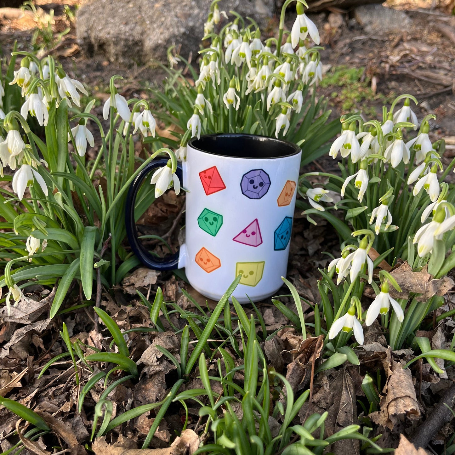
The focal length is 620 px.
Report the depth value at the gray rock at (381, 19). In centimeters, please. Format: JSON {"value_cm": 100.9}
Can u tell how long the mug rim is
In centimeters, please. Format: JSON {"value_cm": 8.8}
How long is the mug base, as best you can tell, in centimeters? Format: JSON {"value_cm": 6.7}
